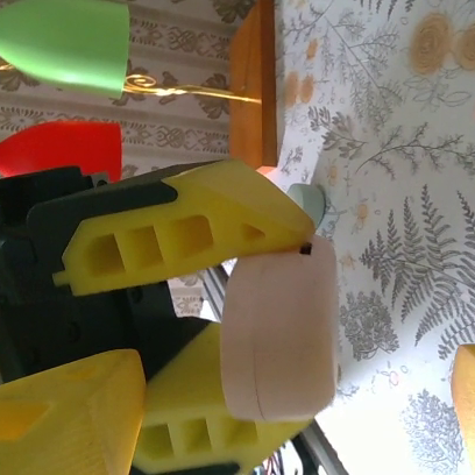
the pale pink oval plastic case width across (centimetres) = 3
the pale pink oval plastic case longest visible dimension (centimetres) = 4
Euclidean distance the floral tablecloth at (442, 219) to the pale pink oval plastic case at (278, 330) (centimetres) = 20
